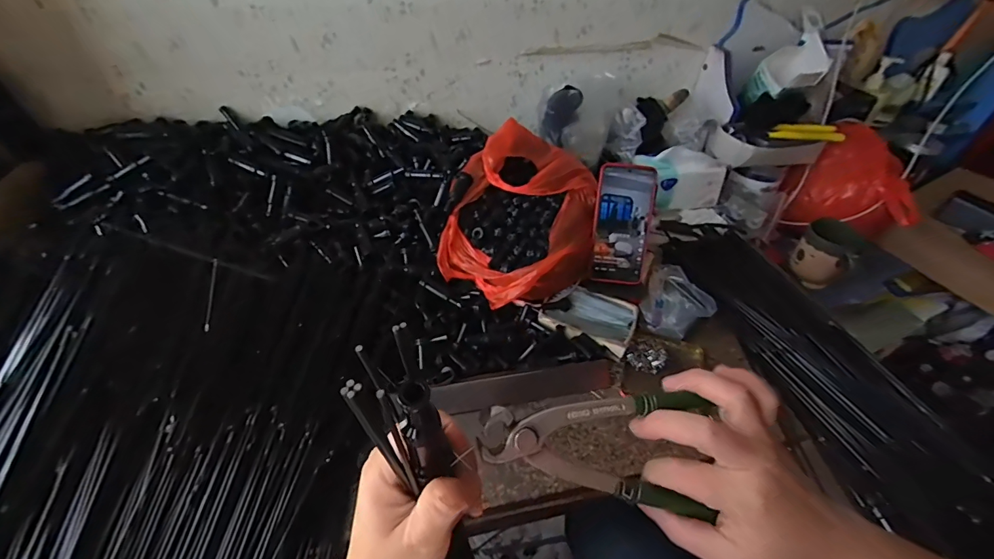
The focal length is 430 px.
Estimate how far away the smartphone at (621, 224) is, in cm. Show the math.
Opposite edges: (629, 163), (618, 283)
True span across the view ≈ 17.0 cm
Span in the image = √((629 − 618)² + (283 − 163)²) = 121 px
Depth = focal length × true span ÷ span in the image = 430 × 17.0 ÷ 121 = 60.4 cm
